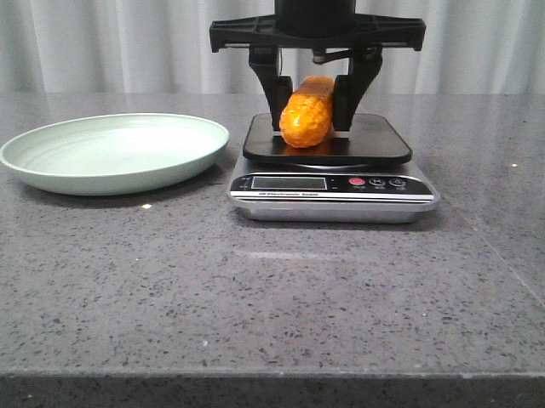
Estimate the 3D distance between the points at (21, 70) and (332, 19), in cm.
74.8
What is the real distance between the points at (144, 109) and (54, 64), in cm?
17.2
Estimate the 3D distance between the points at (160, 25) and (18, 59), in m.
0.287
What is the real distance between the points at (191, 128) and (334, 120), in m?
0.177
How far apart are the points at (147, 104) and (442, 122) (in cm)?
58.4
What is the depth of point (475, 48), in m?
0.795
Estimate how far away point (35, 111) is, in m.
0.854
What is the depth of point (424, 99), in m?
0.765
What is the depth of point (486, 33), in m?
0.778
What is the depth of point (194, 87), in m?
0.820
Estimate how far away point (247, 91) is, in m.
0.837
